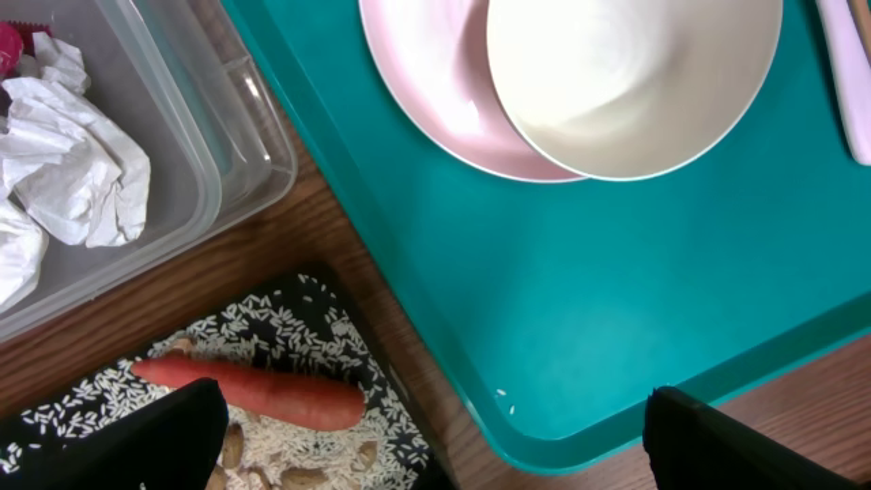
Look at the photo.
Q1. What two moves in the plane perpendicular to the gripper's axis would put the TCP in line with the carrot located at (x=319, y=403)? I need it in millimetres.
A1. The gripper should go 65 mm left and 114 mm down.

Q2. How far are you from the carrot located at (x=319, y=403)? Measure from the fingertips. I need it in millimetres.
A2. About 172 mm from the carrot.

